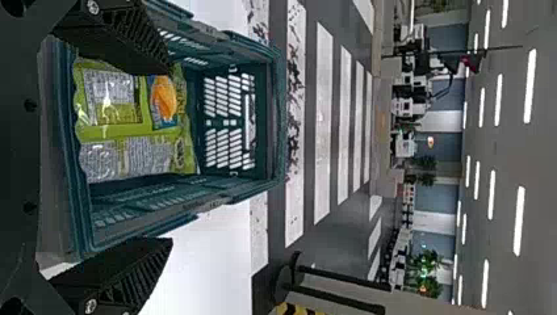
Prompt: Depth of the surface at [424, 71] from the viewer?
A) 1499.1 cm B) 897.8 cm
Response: B

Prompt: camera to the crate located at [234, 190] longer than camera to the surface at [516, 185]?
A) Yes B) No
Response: B

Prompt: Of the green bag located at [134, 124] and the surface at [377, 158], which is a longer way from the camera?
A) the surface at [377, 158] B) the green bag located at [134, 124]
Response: A

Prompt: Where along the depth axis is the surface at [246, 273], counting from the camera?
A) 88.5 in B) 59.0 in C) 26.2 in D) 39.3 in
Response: C

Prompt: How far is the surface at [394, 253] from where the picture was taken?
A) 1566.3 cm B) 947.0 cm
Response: B

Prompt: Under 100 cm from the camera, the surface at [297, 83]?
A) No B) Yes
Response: A

